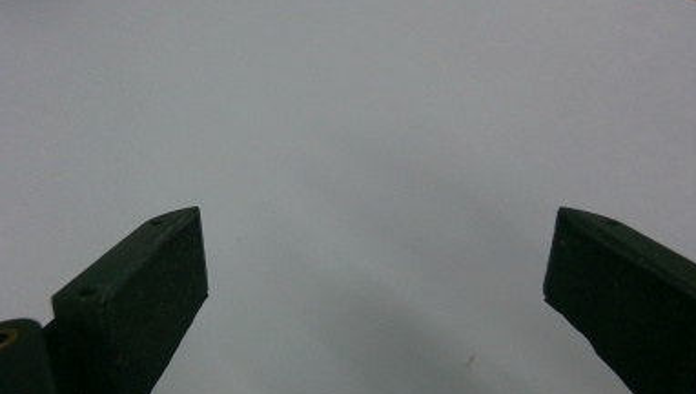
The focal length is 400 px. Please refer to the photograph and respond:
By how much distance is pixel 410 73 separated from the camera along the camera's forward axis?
224mm

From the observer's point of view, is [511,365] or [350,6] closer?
[511,365]

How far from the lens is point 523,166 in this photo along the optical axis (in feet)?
0.608

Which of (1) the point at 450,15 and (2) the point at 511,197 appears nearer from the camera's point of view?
(2) the point at 511,197

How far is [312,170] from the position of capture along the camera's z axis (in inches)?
6.99

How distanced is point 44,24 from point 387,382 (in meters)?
0.280

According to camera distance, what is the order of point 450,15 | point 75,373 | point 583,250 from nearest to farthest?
point 75,373, point 583,250, point 450,15

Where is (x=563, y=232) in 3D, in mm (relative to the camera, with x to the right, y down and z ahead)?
(49, 8, 91)

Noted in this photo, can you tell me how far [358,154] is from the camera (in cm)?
18.5

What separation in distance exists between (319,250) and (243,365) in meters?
0.048

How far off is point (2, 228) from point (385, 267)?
0.493 feet

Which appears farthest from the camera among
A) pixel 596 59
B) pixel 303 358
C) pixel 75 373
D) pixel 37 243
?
pixel 596 59

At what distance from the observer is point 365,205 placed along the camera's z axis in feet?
0.549

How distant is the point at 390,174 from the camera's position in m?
0.179

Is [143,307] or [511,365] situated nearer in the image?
[143,307]

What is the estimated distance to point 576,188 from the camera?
179mm

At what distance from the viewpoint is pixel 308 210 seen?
164mm

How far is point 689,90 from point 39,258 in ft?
1.088

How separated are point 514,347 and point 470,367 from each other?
0.059ft

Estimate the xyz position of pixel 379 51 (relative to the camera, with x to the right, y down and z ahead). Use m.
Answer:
(0.019, -0.086, 0.235)

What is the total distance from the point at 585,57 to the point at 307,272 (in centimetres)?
21.8

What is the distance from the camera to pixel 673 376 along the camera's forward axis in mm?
66

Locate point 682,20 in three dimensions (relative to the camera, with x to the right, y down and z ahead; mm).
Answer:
(228, -120, 273)
